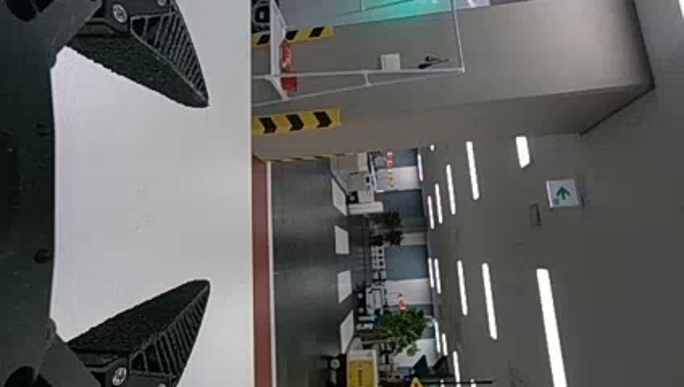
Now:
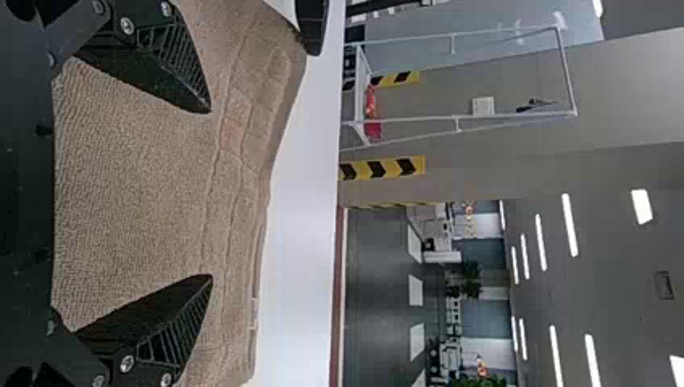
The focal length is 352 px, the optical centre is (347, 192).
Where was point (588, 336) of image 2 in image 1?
[484, 264]
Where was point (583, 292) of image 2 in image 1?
[482, 229]
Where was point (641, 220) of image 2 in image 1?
[522, 163]
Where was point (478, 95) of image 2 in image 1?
[386, 52]
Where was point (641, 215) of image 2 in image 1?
[522, 159]
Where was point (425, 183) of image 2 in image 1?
[341, 134]
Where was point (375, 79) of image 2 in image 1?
[290, 34]
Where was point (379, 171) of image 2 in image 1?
[298, 124]
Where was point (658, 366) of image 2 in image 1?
[529, 279]
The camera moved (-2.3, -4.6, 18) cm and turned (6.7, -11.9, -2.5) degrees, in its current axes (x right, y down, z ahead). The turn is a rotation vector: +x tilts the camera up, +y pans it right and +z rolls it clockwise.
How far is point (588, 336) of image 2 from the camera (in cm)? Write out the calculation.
Match in image 1: (484, 264)
Lens distortion: small
With the camera's turn undone = (484, 264) rotated by (-6.7, 11.9, 2.5) degrees = (579, 328)
Parallax in x = 579 - 588 = -9 px, too small to triangulate
Depth ≈ 513.7 cm
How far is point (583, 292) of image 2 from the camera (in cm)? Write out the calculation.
Match in image 1: (482, 229)
Lens distortion: small
With the camera's turn undone = (482, 229) rotated by (-6.7, 11.9, 2.5) degrees = (576, 287)
Parallax in x = 576 - 583 = -7 px, too small to triangulate
Depth ≈ 530.2 cm
